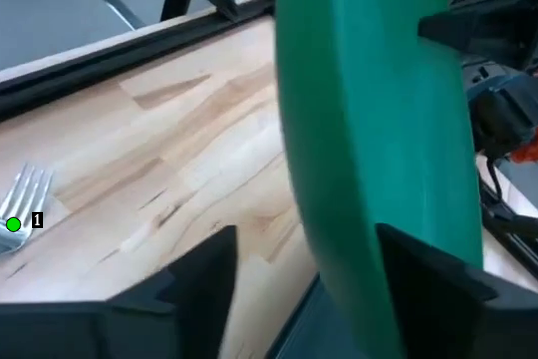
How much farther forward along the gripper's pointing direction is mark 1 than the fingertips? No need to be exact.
109 millimeters
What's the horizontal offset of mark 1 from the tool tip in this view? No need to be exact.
left 199 millimeters
